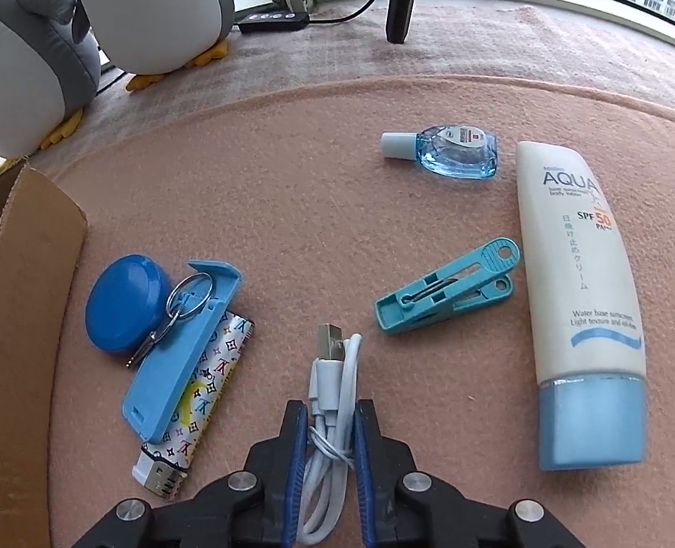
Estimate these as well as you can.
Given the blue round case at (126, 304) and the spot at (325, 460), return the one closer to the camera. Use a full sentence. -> Out of the blue round case at (126, 304) and the spot at (325, 460), closest to the camera is the spot at (325, 460).
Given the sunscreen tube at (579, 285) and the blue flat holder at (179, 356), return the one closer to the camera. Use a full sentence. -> Out of the sunscreen tube at (579, 285) and the blue flat holder at (179, 356), closest to the camera is the sunscreen tube.
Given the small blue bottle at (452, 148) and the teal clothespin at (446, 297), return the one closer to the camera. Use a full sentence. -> Out of the small blue bottle at (452, 148) and the teal clothespin at (446, 297), closest to the camera is the teal clothespin.
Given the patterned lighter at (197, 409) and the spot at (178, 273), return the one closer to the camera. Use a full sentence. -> Out of the patterned lighter at (197, 409) and the spot at (178, 273), closest to the camera is the patterned lighter at (197, 409).
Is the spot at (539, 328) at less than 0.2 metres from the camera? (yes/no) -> Yes.
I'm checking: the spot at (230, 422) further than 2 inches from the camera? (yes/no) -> Yes.
